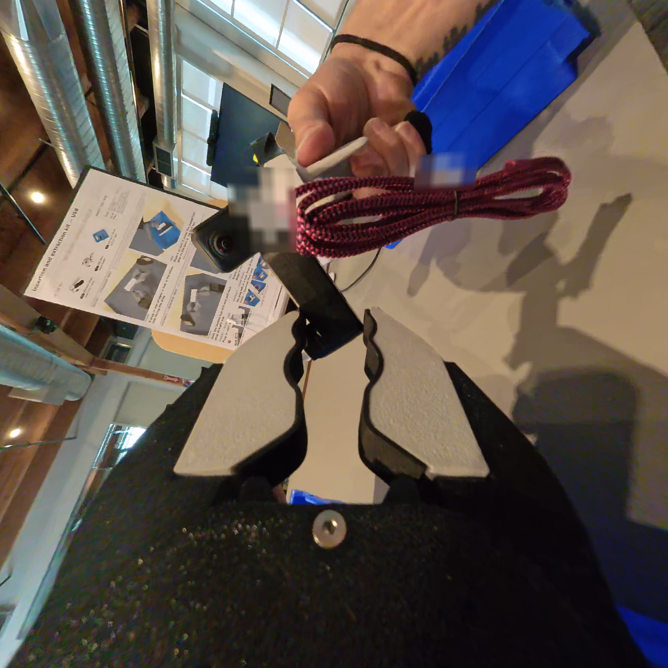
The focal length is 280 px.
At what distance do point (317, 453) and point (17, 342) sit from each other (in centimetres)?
375.8

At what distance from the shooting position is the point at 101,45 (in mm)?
2733

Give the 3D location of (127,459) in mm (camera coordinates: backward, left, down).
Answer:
(-64, 47, 29)

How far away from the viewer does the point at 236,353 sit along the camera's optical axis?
9.7cm

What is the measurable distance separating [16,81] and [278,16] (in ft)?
10.976

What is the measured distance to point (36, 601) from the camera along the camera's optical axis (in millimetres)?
4503

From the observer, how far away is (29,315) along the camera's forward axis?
3.182m

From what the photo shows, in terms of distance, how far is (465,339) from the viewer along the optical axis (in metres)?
0.275

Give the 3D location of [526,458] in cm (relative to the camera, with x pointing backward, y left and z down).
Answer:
(-6.5, -4.4, 2.9)

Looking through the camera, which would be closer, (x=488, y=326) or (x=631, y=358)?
(x=631, y=358)

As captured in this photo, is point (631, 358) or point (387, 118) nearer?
point (631, 358)

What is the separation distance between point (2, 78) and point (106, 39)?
1.006m

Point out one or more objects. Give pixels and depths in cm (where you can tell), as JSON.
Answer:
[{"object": "cable", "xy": [433, 205]}, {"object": "table", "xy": [505, 296], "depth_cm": 25.0}, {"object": "black hub", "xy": [317, 299], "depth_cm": 12.6}]

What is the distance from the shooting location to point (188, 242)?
579 mm

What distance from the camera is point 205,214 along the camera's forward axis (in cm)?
59.7

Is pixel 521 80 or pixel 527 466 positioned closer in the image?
pixel 527 466

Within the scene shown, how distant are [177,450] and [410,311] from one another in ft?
1.106

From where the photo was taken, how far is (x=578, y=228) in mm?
213
